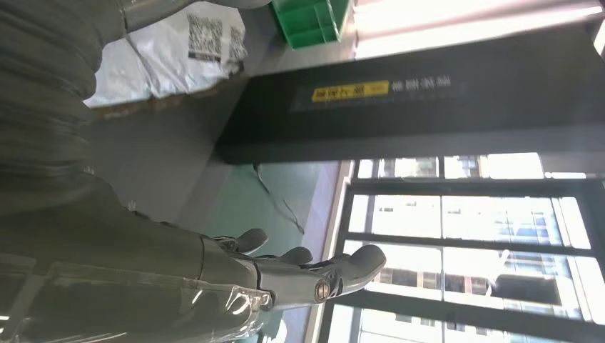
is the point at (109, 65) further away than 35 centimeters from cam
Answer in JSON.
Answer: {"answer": false}
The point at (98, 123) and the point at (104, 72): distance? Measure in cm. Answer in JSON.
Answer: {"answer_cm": 4.2}
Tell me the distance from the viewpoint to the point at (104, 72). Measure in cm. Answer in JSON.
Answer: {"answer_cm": 26.2}
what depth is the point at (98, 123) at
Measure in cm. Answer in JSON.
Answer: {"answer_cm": 26.2}
